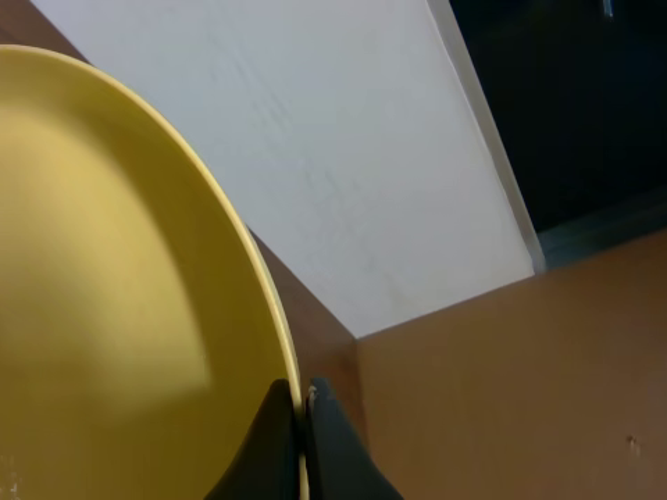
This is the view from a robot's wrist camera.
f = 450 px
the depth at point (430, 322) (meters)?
about 0.870 meters
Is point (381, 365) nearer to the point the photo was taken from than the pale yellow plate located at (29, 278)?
nope
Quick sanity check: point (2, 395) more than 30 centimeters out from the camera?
nope
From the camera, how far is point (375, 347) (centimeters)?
about 89.3 centimeters
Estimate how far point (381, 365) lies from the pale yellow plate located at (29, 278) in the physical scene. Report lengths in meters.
about 0.786 meters
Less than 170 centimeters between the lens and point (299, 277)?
yep
